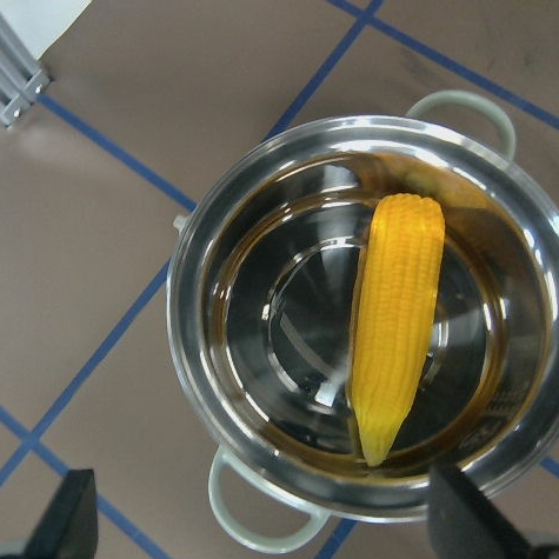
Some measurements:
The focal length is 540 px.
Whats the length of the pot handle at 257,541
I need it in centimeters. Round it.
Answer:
6 centimeters
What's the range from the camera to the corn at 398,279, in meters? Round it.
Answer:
0.36 meters
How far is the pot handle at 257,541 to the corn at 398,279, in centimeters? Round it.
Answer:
18 centimeters
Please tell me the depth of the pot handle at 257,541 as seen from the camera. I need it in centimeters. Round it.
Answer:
31 centimeters
